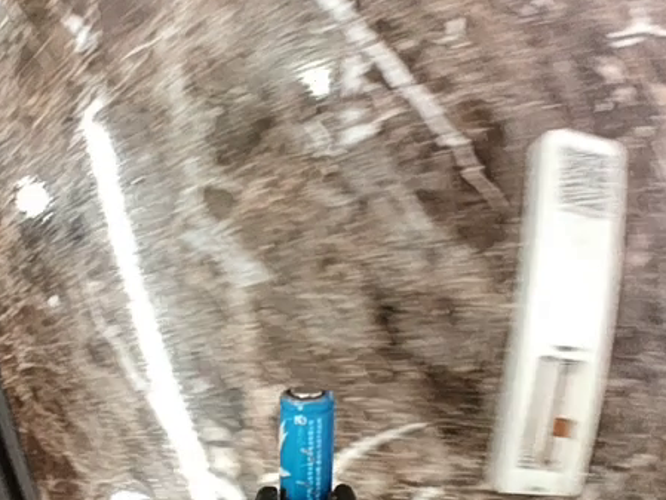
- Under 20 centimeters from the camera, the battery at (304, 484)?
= yep
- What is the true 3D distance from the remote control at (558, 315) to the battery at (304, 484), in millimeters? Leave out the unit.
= 137
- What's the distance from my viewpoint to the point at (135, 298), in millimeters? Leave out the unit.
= 205
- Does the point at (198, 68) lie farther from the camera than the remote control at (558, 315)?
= yep
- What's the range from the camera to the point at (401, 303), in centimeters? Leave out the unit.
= 20.5
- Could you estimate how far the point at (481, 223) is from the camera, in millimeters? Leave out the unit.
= 209
